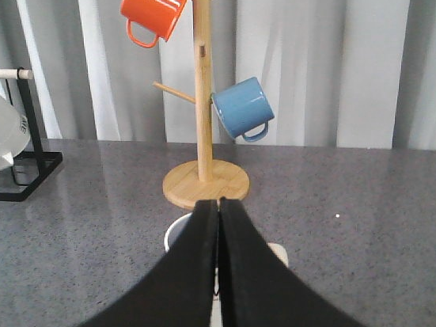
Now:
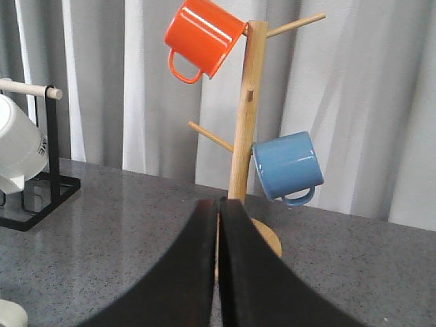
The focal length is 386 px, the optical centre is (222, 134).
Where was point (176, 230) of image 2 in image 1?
[157, 180]
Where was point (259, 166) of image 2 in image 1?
[219, 111]
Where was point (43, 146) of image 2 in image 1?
[23, 124]
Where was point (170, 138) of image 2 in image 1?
[138, 104]
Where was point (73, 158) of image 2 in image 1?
[49, 137]
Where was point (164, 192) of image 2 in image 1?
[140, 152]
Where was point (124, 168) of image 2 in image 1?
[99, 138]
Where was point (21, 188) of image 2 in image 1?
[11, 163]
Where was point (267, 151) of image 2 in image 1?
[224, 98]
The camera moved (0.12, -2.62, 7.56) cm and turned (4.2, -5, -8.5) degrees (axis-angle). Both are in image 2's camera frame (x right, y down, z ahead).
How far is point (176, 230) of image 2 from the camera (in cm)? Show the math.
In image 1: (157, 180)
Lens distortion: small
Corrected for the turn = (157, 180) rotated by (-4.2, 5, 8.5) degrees = (182, 201)
Parallax in y = 201 − 230 = -29 px
Pixels from centre = 201 − 134 = 67 px
Depth = (focal length × move down − pixels from centre × move ahead) ÷ parallax = (386 × (-2.62) − 67 × 7.56) ÷ (-29) = (-1011.32 − 506.52) ÷ (-29) = -1517.84 ÷ (-29) = 52.3 cm
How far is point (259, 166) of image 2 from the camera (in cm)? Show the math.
In image 1: (219, 111)
Lens distortion: small
Corrected for the turn = (219, 111) rotated by (-4.2, 5, 8.5) degrees = (254, 142)
Parallax in y = 142 − 166 = -24 px
Pixels from centre = 142 − 134 = 8 px
Depth = (focal length × move down − pixels from centre × move ahead) ÷ parallax = (386 × (-2.62) − 8 × 7.56) ÷ (-24) = (-1011.32 − 60.48) ÷ (-24) = -1071.8 ÷ (-24) = 44.7 cm
